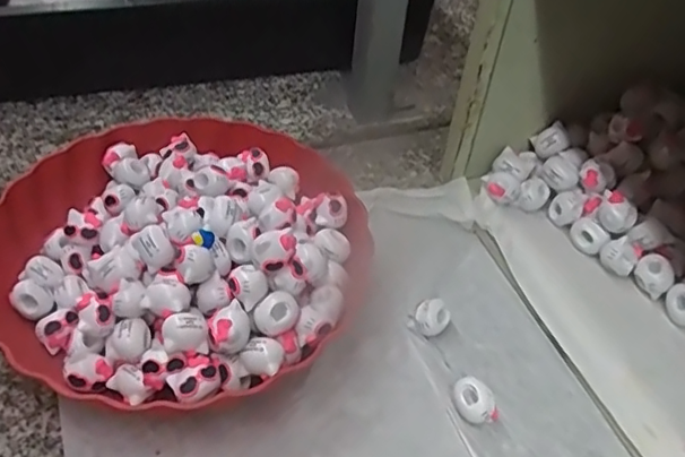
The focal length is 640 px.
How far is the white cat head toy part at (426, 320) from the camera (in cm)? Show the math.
Edge pixels: (407, 320), (451, 320)
Real size ≈ 2.8 cm
Apparent size = 451 - 407 = 44 px
Distance from the camera = focal length × real size / apparent size = 640 × 2.8 / 44 = 40.7 cm
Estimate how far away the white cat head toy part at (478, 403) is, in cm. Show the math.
Edge pixels: (474, 376), (474, 424)
Real size ≈ 2.7 cm
Apparent size = 424 - 376 = 48 px
Distance from the camera = focal length × real size / apparent size = 640 × 2.7 / 48 = 36.0 cm
